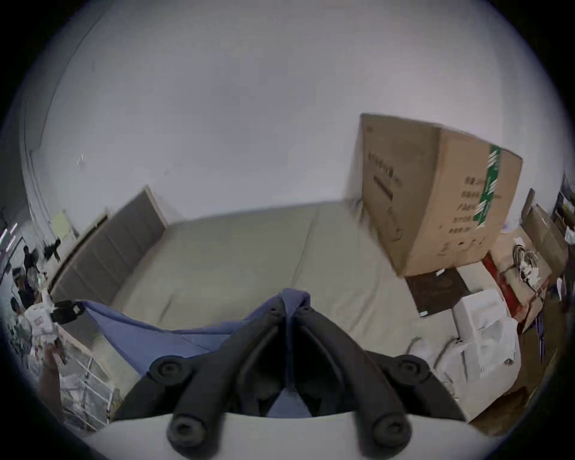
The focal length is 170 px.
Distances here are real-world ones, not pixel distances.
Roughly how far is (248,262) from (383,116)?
82.7 cm

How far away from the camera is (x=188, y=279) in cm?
68.5

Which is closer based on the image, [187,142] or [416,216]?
[416,216]

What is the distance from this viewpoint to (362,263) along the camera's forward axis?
1.978 ft

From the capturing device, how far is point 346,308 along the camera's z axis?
478 millimetres

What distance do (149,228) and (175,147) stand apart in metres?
0.629

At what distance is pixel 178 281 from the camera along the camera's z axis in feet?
2.246

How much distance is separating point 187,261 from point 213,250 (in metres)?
0.159

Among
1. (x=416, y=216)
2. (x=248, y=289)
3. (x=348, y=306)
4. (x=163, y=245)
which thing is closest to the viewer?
(x=416, y=216)

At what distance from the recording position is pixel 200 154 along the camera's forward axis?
2.916ft

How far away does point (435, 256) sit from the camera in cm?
43.5

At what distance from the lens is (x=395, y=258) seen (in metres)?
0.560

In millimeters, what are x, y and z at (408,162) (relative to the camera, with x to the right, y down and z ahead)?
(365, -205, 403)

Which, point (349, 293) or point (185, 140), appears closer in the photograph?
point (349, 293)

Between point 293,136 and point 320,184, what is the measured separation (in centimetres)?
32.3

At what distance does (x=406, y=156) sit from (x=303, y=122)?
1.861ft

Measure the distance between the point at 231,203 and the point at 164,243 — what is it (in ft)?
1.848

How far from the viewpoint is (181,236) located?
1014 mm

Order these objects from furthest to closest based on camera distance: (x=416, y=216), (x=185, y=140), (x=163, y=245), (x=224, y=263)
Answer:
(x=163, y=245)
(x=185, y=140)
(x=224, y=263)
(x=416, y=216)

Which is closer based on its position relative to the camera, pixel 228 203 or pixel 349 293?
pixel 349 293

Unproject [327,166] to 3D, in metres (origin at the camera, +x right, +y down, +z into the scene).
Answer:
(0.227, -0.363, 0.899)

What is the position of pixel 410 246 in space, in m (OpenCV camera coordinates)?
(0.390, 0.052, 0.448)

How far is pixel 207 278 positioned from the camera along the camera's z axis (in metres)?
0.676
